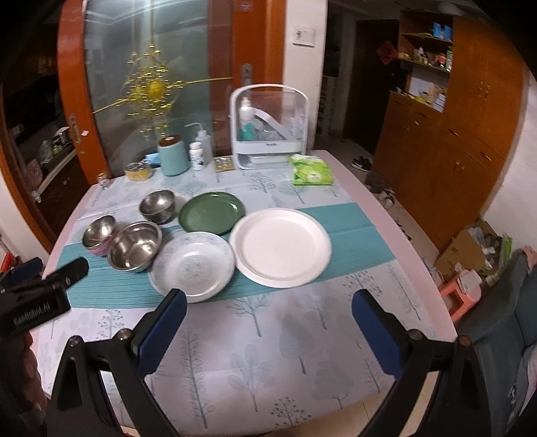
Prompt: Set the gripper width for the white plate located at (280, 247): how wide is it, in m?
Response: Something like 0.221 metres.

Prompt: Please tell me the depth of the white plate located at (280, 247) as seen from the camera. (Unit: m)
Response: About 0.467 metres from the camera.

